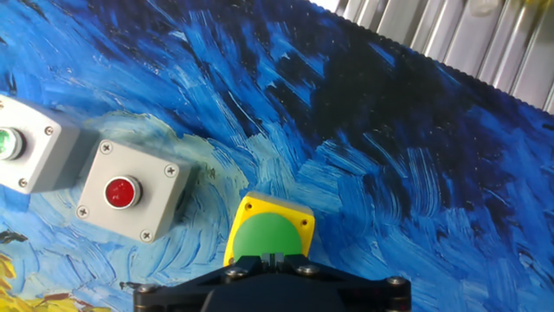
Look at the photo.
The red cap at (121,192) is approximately 24 mm in width.
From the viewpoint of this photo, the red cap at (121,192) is 329 mm away.
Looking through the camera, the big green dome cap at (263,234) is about 337 mm away.
